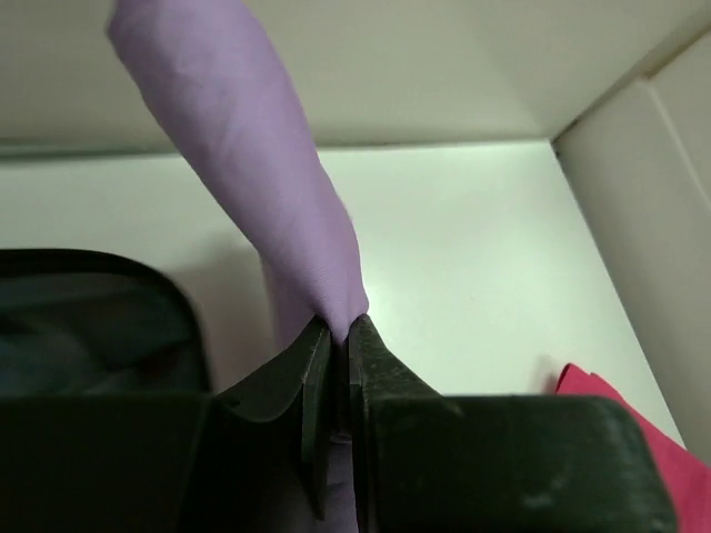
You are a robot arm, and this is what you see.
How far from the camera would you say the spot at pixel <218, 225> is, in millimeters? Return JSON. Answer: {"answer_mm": 437}
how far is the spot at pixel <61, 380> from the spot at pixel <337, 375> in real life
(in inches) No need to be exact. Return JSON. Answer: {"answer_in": 12}
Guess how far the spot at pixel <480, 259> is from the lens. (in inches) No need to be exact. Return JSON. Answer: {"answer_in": 22}
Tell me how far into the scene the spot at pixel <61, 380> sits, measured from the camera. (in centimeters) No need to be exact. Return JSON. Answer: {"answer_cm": 32}
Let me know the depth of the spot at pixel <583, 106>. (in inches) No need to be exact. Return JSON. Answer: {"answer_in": 25}
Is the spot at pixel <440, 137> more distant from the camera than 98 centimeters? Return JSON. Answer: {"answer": false}
